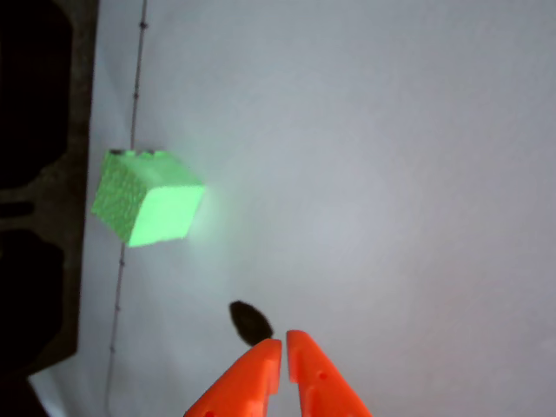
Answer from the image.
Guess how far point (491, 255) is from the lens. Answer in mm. About 84 millimetres.
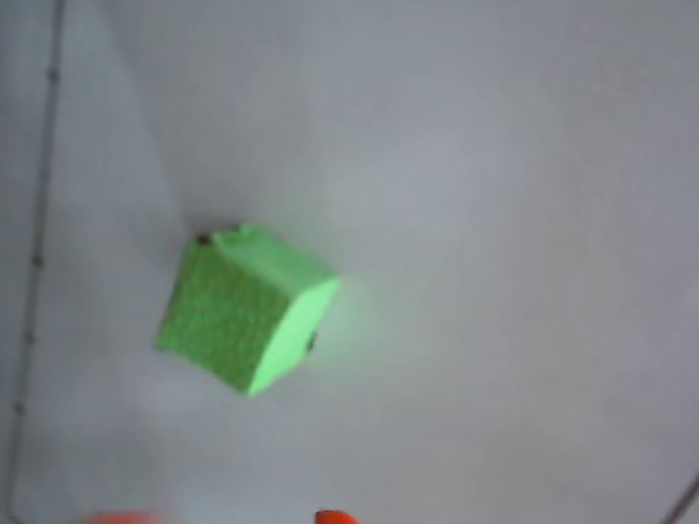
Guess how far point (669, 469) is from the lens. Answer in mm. About 128 millimetres.
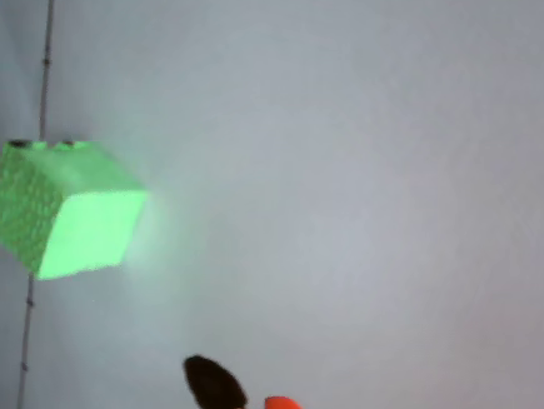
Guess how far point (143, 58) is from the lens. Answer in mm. About 130 millimetres.
